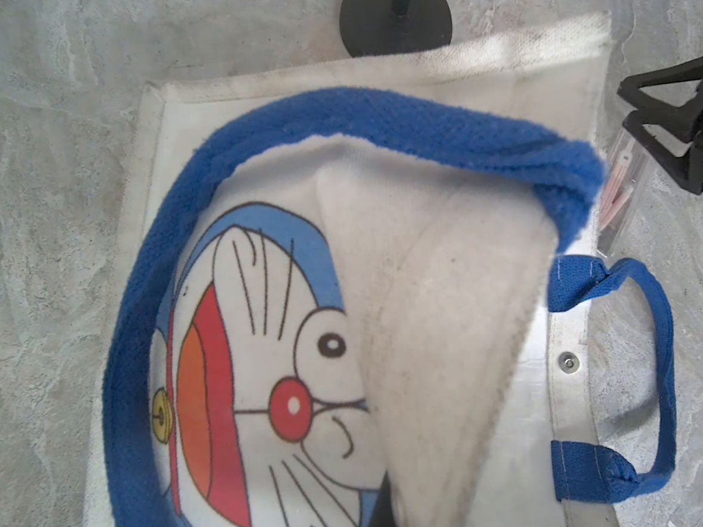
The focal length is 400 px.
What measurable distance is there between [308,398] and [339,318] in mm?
24

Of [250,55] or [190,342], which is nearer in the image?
[190,342]

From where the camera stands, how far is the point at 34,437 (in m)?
0.333

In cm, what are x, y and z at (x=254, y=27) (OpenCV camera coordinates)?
(-8.8, -21.0, 38.6)

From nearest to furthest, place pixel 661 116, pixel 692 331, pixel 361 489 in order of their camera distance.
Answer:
pixel 361 489 < pixel 661 116 < pixel 692 331

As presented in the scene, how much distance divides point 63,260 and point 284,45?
0.251m

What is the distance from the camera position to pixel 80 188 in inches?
14.20

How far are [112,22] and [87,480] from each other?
35.6 centimetres

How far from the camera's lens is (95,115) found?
0.370 meters

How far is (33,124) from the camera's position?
36.9 centimetres

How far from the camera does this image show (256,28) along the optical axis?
0.385 metres

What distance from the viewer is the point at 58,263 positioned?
352 millimetres

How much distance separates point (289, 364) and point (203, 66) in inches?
13.32

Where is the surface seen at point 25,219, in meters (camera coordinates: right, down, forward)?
(-0.253, -0.035, 0.357)

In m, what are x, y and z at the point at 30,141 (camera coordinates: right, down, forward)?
(-0.259, -0.096, 0.367)

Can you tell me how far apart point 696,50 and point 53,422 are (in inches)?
27.42

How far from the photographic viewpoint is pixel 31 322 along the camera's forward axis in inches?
13.58

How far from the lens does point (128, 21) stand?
0.385 m

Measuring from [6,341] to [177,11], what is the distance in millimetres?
293

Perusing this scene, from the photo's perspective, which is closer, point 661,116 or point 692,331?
point 661,116

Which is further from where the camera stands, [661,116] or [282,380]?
[661,116]

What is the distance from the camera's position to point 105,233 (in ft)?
1.166

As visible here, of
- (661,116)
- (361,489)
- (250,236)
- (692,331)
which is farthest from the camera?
(692,331)
